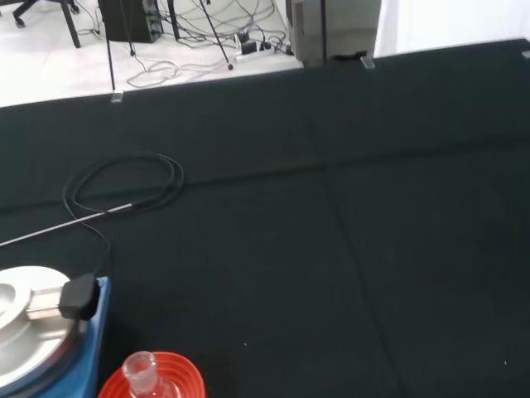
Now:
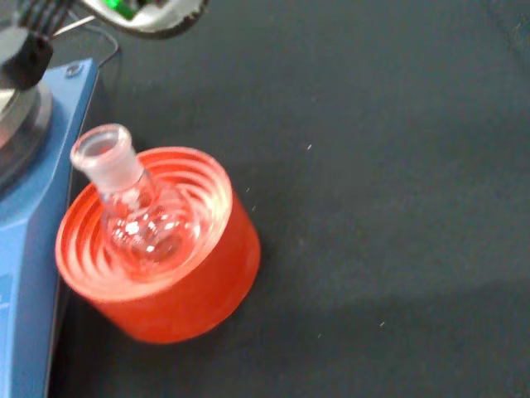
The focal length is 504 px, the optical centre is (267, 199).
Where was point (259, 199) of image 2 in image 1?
[210, 379]
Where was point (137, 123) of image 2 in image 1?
[126, 313]
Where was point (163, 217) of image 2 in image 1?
out of view
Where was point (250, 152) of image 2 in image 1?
[204, 343]
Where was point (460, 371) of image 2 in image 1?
out of view
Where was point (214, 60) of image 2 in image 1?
[180, 268]
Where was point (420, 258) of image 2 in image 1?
out of view
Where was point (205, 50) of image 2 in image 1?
[173, 258]
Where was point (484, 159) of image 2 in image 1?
[340, 362]
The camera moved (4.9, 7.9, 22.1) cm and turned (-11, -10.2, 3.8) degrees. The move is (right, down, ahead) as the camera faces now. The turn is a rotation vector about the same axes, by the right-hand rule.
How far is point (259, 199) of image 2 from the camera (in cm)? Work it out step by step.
Match in image 1: (210, 379)
Lens distortion: small
Corrected for the turn = (210, 379) rotated by (11, 10.2, -3.8) degrees = (309, 276)
Shift in y = 276 - 199 = 77 px
Pixels from centre = 276 - 199 = 77 px
Depth = (focal length * move down - pixels from centre * move ahead) / shift = (504 * 7.9 - 77 * 22.1) / 77 = (3981.6 - 1701.7) / 77 = 2279.9 / 77 = 29.6 cm
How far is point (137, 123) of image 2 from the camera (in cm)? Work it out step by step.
Match in image 1: (126, 313)
Lens distortion: small
Corrected for the turn = (126, 313) rotated by (11, 10.2, -3.8) degrees = (226, 218)
Shift in y = 218 - 123 = 95 px
Pixels from centre = 218 - 199 = 19 px
Depth = (focal length * move down - pixels from centre * move ahead) / shift = (504 * 7.9 - 19 * 22.1) / 95 = (3981.6 - 419.9) / 95 = 3561.7 / 95 = 37.5 cm
